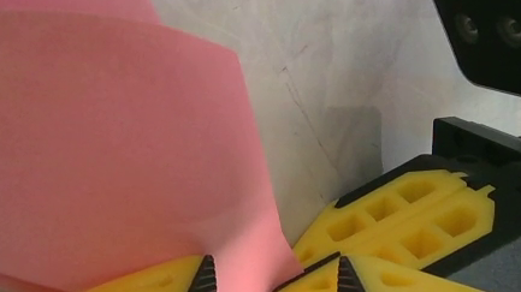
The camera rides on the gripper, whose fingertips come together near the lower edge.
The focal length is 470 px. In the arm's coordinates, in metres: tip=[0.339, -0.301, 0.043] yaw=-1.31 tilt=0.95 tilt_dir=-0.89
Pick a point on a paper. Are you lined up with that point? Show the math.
Paper: pixel (49, 112)
Where the gripper would land, going straight down: (209, 254)
Gap right in the image ≈ -0.033 m
Gap up in the image ≈ 0.036 m
Image right, in the arm's axes = (cos(yaw), sin(yaw)) = (cos(-1.31), sin(-1.31)) = (0.258, -0.966)
Image up, in the arm's axes = (-sin(yaw), cos(yaw)) = (0.966, 0.258)
Move = gap right · image right + gap up · image up = -0.033 · (0.258, -0.966) + 0.036 · (0.966, 0.258) = (0.026, 0.041) m
Goal = tip + move = (0.339, -0.301) + (0.026, 0.041) = (0.365, -0.260) m
Distance to move = √(0.026² + 0.041²) = 0.049 m
Lined up (within 0.02 m)? 0.049 ≥ 0.02, so no
